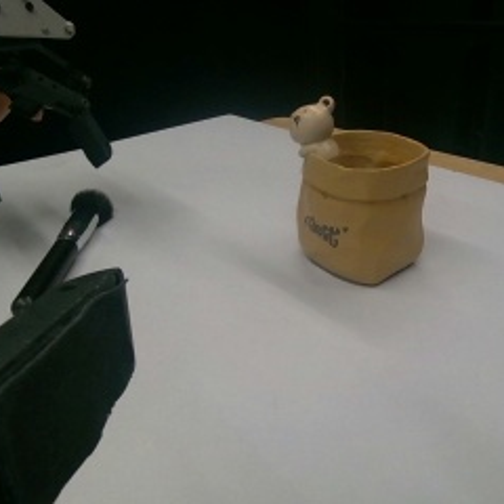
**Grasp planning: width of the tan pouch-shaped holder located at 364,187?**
7.6 centimetres

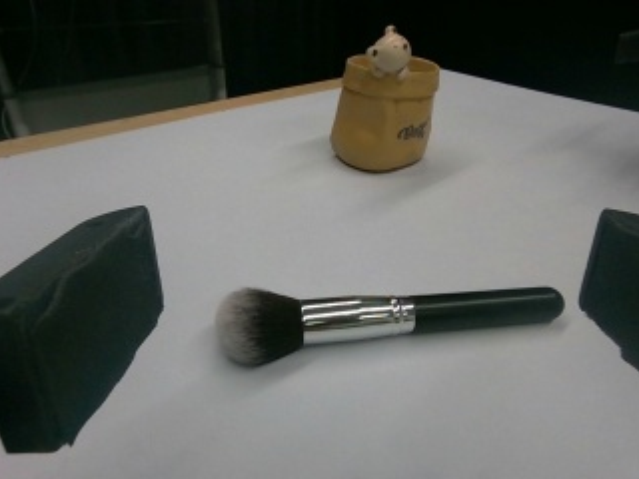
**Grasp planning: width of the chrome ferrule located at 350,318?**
1.8 centimetres

